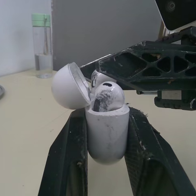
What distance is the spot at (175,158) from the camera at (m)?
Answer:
The camera is 0.062 m from the spot at (175,158).
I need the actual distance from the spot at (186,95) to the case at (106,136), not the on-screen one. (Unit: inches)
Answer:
Roughly 2.9 in in a straight line.
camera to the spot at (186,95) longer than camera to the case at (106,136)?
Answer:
yes
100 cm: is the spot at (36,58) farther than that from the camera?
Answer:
no
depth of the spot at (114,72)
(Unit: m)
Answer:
Somewhere near 0.083 m.
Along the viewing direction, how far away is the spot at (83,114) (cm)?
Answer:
I'd estimate 7.8 cm.
